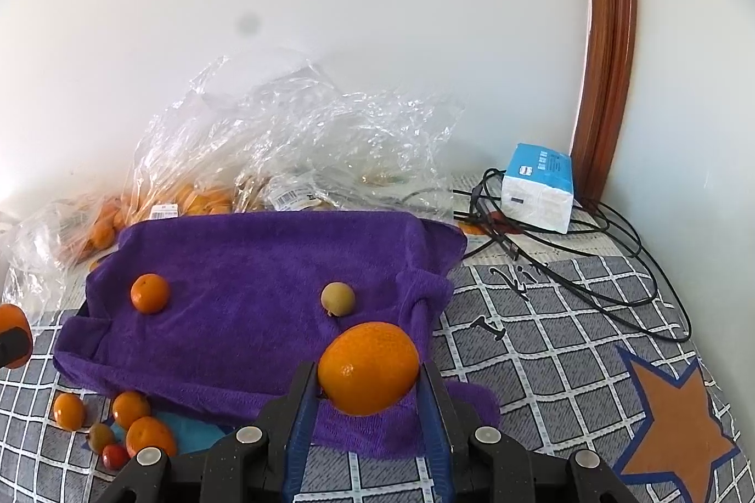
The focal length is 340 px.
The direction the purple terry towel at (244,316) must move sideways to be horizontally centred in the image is right.
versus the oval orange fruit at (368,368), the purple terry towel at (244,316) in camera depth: farther
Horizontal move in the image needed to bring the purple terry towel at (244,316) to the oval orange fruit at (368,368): right.
